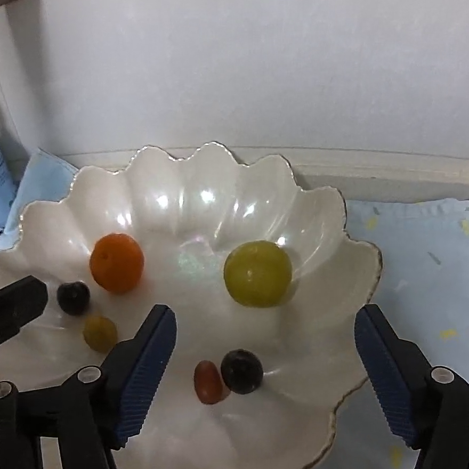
Input: Sliding the dark plum straight sideways out of the frame, which way is the longer trip, right or left?
Output: right
Input: Seen from behind a backlit sign showing this photo, does the dark plum appear to the left or right of the big yellow-green fruit located at <258, 273>?
Output: right
Input: If I put my fingers on the left side of the small yellow fruit located at <99, 333>, from the camera's view, are they between the small yellow fruit located at <99, 333> and the big yellow-green fruit located at <258, 273>?
Output: no
Input: If something struck the small yellow fruit located at <99, 333> on its right as seen in the photo, would the small yellow fruit located at <99, 333> move toward the edge or the middle of the frame?
Output: the edge
